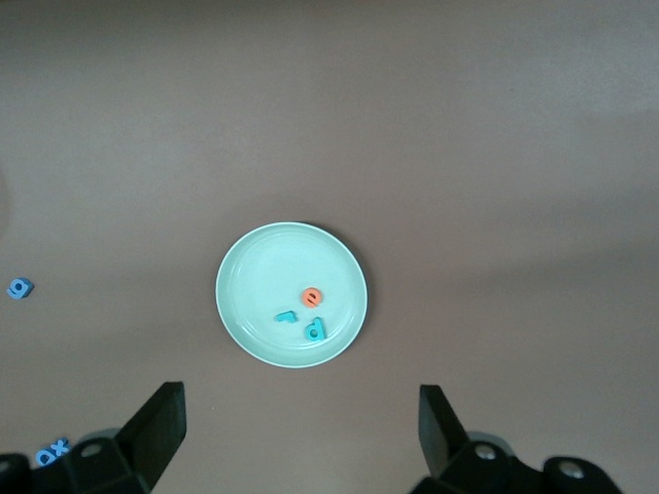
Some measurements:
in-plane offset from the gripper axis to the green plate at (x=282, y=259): Left 0.051 metres, up 0.003 metres.
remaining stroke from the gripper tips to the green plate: 0.367 metres.
